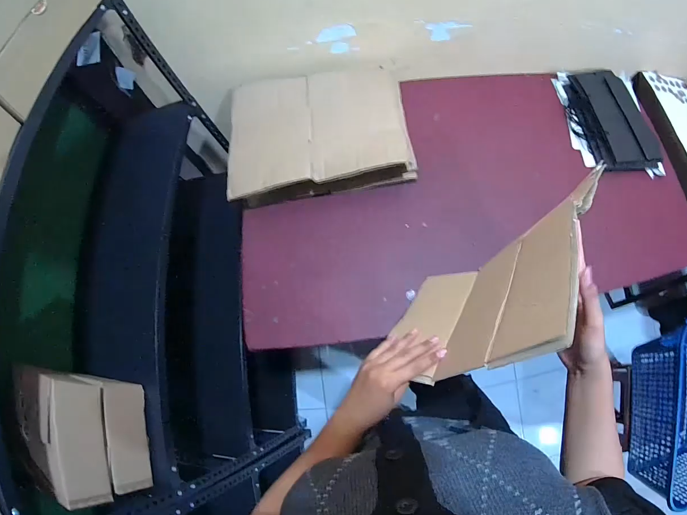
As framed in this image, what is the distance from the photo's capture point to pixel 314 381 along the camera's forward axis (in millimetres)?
1415

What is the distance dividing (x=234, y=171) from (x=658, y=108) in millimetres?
1226

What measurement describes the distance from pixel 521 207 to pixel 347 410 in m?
0.562

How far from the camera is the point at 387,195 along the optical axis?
2.481ft

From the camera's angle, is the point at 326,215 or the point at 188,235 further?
the point at 188,235

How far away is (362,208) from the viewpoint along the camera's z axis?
0.756 m

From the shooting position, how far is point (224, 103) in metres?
0.895

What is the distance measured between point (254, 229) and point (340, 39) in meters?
0.492

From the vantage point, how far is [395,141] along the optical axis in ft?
2.300

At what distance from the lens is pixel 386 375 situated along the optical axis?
1.328 feet

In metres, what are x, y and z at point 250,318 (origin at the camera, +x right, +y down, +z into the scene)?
(-0.201, 0.131, 0.723)

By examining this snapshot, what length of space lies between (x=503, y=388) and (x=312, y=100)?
4.010 feet

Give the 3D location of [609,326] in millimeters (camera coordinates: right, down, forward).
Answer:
(1222, 351, 1249)

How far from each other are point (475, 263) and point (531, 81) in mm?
576

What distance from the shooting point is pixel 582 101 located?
2.328ft

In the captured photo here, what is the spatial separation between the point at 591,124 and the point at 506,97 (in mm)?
248

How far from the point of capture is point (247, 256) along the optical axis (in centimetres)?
76.8

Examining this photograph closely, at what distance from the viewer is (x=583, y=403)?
0.967 ft

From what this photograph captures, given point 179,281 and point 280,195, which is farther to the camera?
point 179,281

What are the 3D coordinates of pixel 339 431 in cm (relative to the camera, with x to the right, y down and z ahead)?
(-1.1, 22.4, 40.7)
